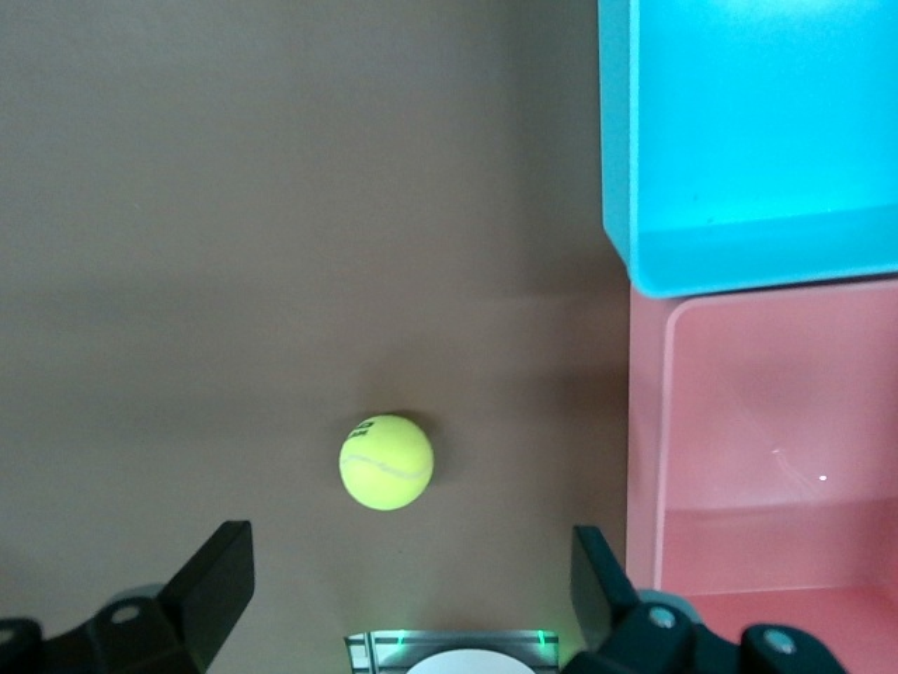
Operator: To group a napkin with the blue bin at pixel 749,111, which side of the photo, right or left, should it be placed on?
Robot: right
Operator: Which side should I shove the blue bin at pixel 749,111 from, right or left, so it slides out of the frame across the more distant side edge?
Robot: right
Operator: Which side edge of the image is the pink bin at pixel 762,518 not close to, right or left?
Robot: left
